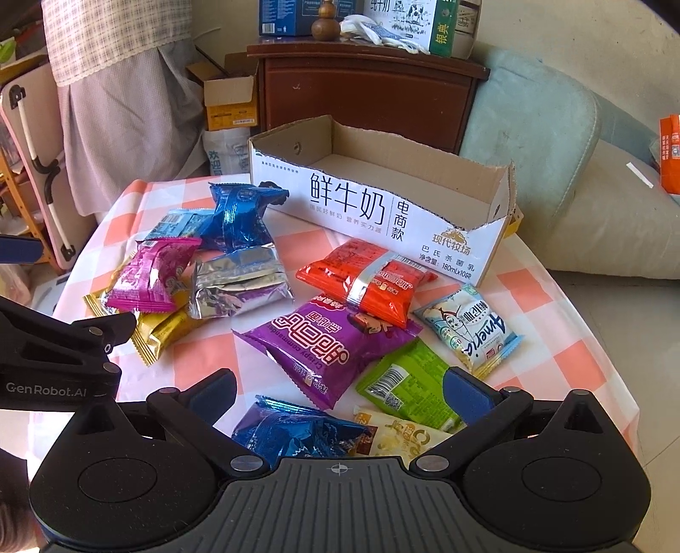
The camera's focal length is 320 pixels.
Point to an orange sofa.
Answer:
The camera can't see the orange sofa from here.
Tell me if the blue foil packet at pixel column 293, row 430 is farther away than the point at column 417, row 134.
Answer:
No
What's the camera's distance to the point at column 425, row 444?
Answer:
179 millimeters
